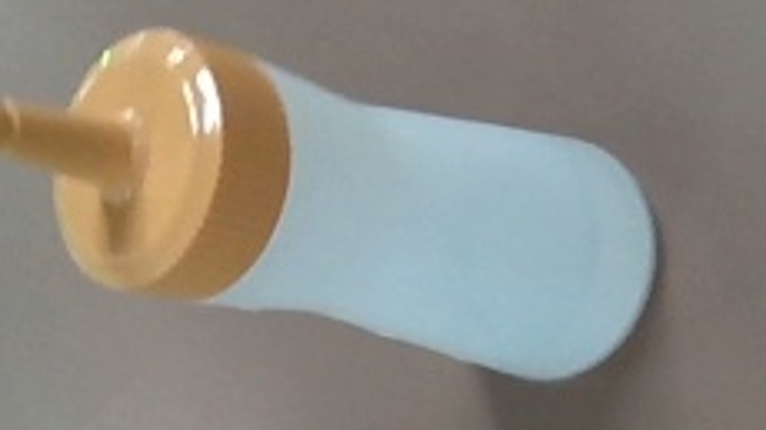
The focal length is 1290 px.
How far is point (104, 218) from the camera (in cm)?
25.6
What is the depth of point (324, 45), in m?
0.447
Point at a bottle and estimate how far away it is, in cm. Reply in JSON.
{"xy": [218, 178], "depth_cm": 24.2}
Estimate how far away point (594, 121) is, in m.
0.375
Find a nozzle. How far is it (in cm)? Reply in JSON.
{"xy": [58, 138], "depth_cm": 24.3}
